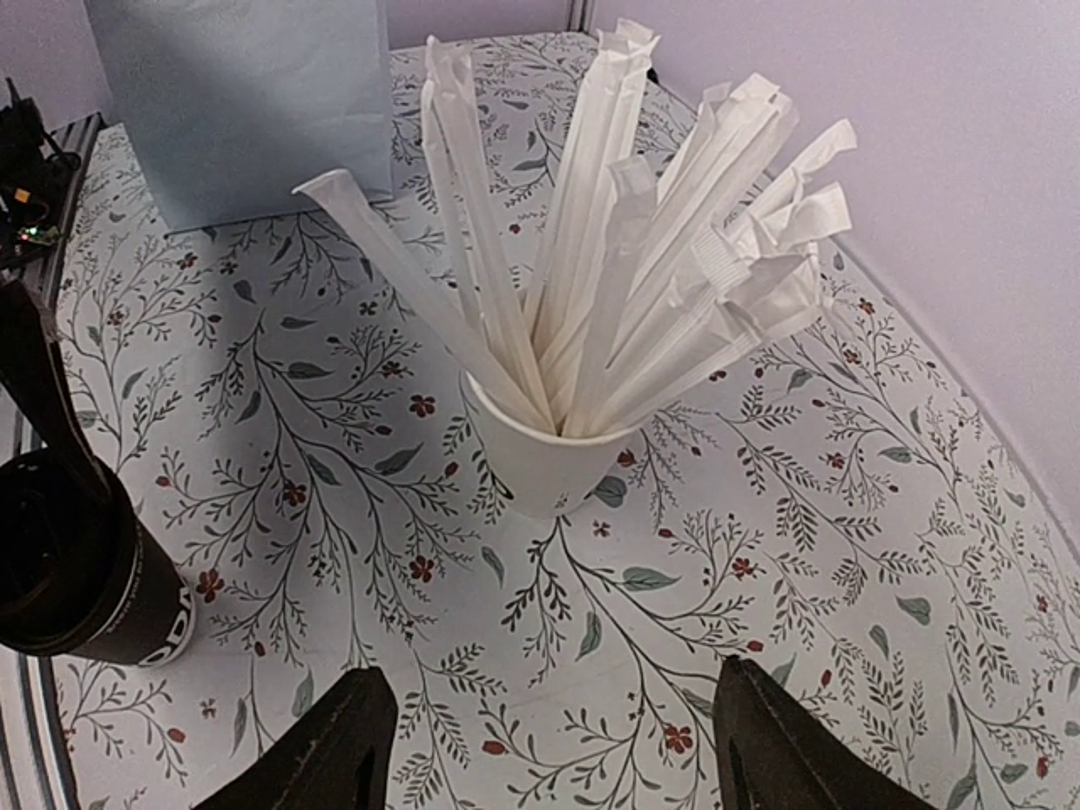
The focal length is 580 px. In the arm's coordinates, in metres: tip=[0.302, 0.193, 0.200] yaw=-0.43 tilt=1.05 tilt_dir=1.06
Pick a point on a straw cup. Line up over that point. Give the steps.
Straw cup: at (540, 449)
Spot straight below the gripper: (502, 729)
Offset right in the image ≈ 0.010 m
Offset up in the image ≈ 0.105 m
Image right, in the arm's axes = (cos(yaw), sin(yaw)) = (cos(-0.43), sin(-0.43)) = (0.909, -0.417)
Image up, in the arm's axes = (-sin(yaw), cos(yaw)) = (0.417, 0.909)
Move = offset right · image right + offset up · image up = 0.010 · (0.909, -0.417) + 0.105 · (0.417, 0.909) = (0.053, 0.091) m
Goal = tip + move = (0.302, 0.193) + (0.053, 0.091) = (0.355, 0.284) m
Length of the move = √(0.053² + 0.091²) = 0.105 m
Lined up before moving (within 0.02 m)? 0.105 ≥ 0.02, so no
